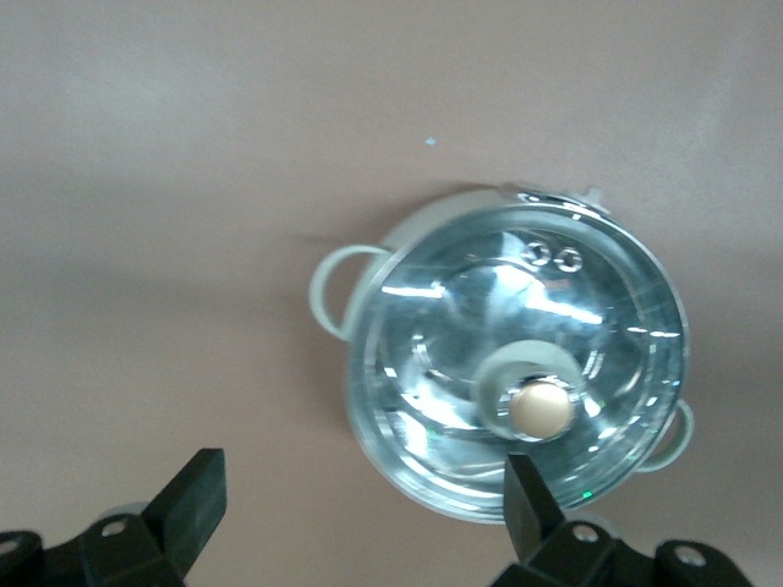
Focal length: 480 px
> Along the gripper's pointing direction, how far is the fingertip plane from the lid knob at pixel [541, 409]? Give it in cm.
11.4 cm
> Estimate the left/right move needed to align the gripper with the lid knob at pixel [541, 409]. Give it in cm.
right: 9.6 cm
